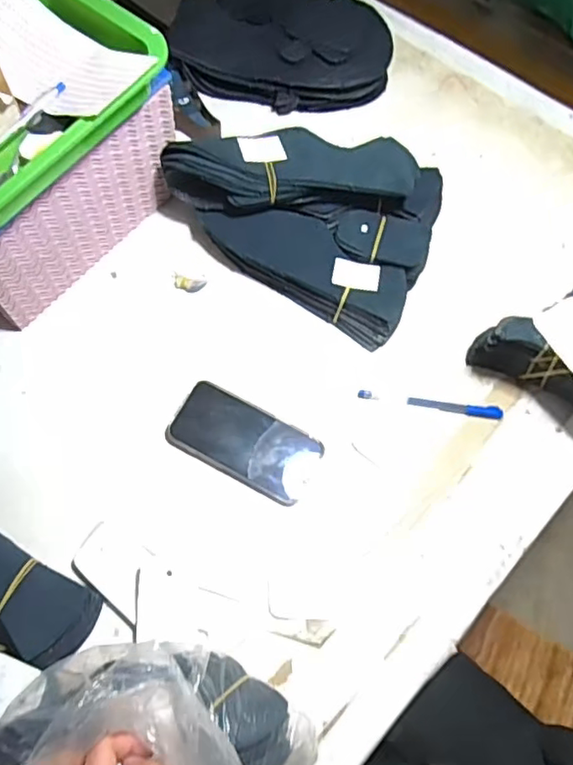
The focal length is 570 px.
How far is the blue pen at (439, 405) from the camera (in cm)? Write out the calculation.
Edges: (357, 391), (504, 415)
True size across the line of sight ≈ 15.1 cm
Size in pixels = sqrt((504 - 357)^2 + (415 - 391)^2) = 149 px
Distance from the camera = focal length * true size / size in pixels = 570 * 15.1 / 149 = 57.8 cm
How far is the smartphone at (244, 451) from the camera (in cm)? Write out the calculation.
Edges: (179, 407), (309, 478)
True size across the line of sight ≈ 14.8 cm
Size in pixels = sqrt((309 - 179)^2 + (478 - 407)^2) = 148 px
Distance from the camera = focal length * true size / size in pixels = 570 * 14.8 / 148 = 57.0 cm
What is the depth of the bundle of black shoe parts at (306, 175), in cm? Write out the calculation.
Edges: (161, 169), (420, 169)
True size across the line of sight ≈ 27.5 cm
Size in pixels = 420 - 161 = 259 px
Distance from the camera = focal length * true size / size in pixels = 570 * 27.5 / 259 = 60.5 cm
